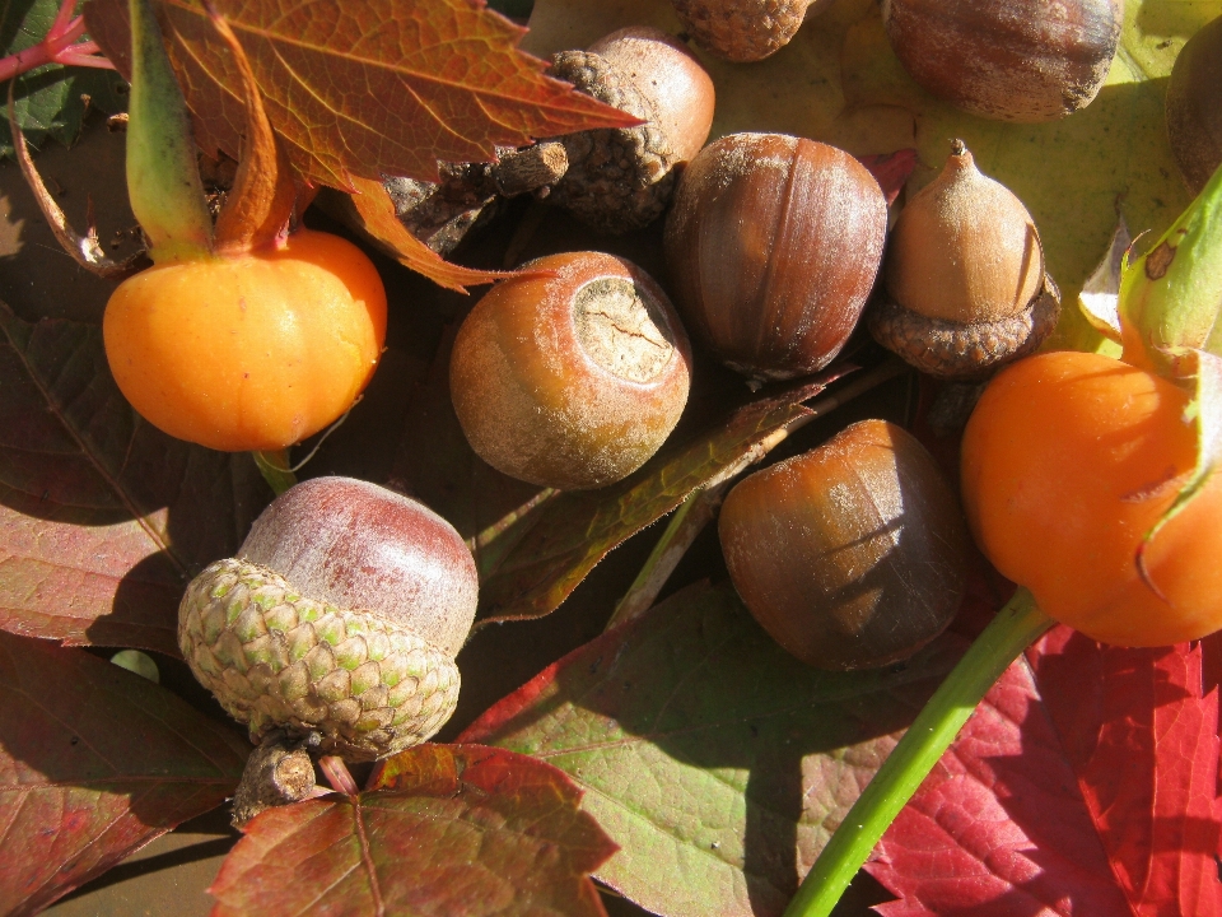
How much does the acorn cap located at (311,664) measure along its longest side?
The span of the acorn cap located at (311,664) along its longest direction is 1.9 cm.
